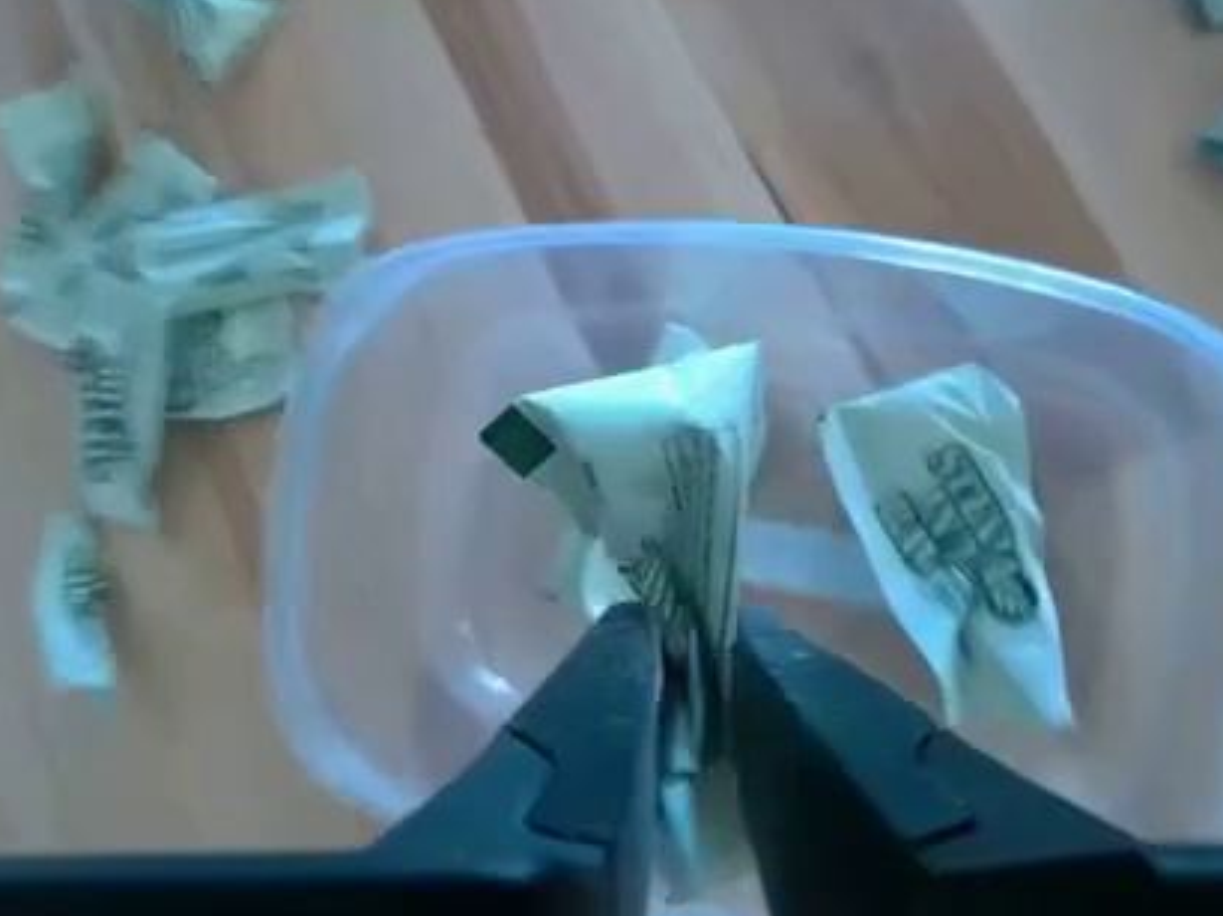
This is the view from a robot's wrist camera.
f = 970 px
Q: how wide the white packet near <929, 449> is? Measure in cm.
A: 2.7 cm
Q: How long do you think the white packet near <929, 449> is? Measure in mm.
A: 57 mm
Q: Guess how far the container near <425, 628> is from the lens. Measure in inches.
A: 8.1 in
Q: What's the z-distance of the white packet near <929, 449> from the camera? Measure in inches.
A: 6.4 in
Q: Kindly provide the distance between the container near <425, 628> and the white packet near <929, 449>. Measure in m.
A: 0.108 m
